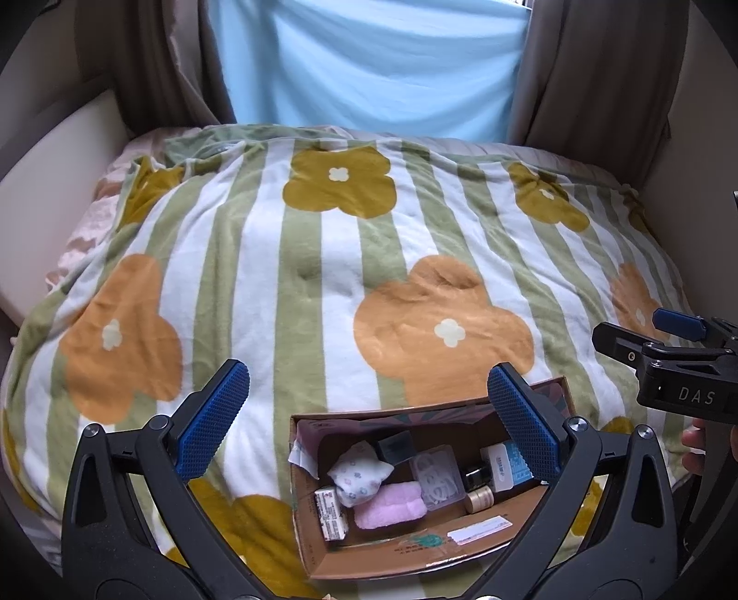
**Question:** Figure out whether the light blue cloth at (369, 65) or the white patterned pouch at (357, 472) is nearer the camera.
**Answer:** The white patterned pouch.

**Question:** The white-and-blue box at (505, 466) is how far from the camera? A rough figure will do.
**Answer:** Roughly 261 millimeters.

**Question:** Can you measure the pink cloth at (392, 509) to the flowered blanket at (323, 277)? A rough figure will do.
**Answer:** Roughly 362 millimeters.

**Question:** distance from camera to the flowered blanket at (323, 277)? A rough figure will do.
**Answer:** Roughly 472 millimeters.

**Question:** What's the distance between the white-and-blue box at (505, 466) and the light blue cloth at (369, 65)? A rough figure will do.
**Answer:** Roughly 1128 millimeters.

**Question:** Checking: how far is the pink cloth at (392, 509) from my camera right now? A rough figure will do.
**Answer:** Roughly 244 millimeters.

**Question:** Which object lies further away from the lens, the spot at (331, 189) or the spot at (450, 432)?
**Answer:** The spot at (331, 189).

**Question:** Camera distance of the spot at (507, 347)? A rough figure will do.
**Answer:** Roughly 364 millimeters.

